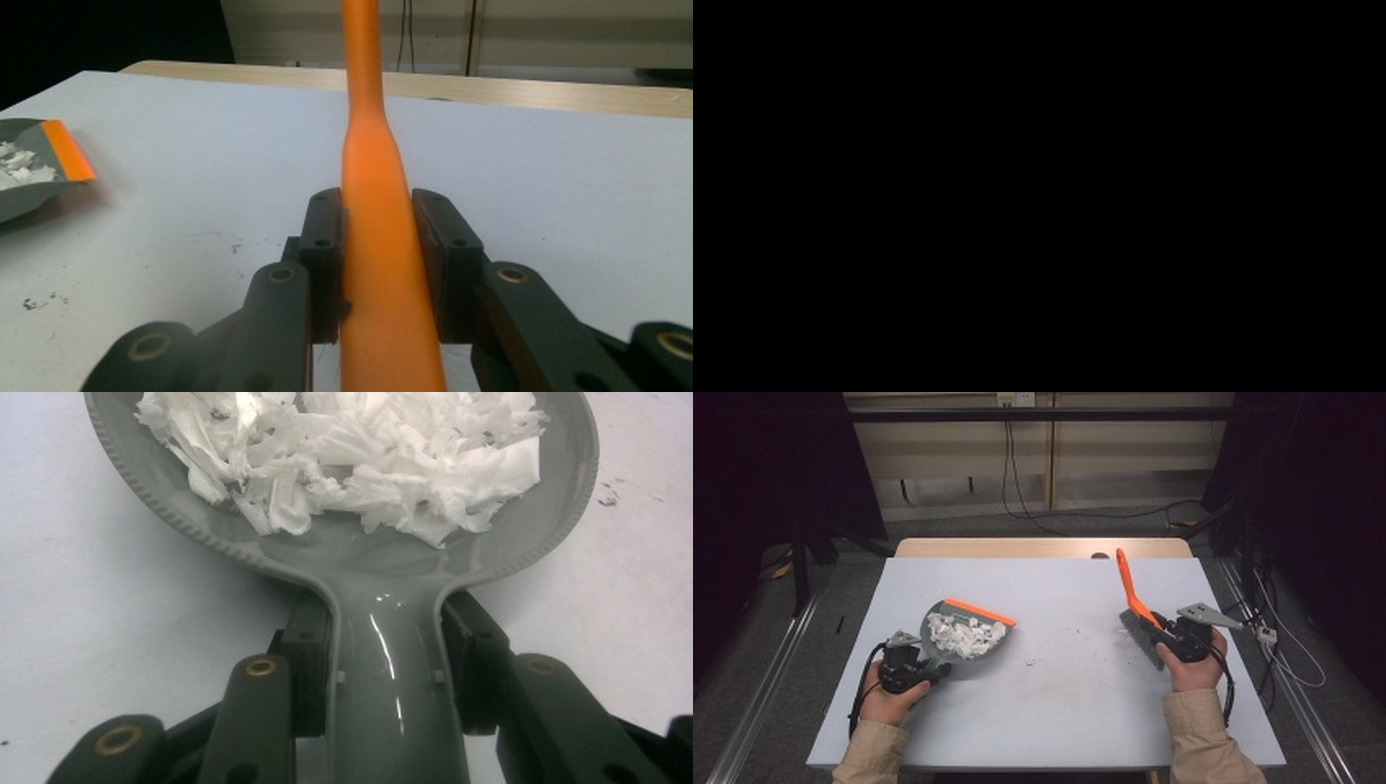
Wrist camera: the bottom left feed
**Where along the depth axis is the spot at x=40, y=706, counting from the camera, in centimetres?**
10.4 centimetres

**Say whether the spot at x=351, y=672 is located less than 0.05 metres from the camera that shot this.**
no

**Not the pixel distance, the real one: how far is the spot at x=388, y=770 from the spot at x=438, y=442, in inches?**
4.4 inches

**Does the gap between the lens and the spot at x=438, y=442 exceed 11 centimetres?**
yes

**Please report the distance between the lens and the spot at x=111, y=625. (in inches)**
4.6 inches

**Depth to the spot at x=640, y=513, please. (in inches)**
7.5 inches

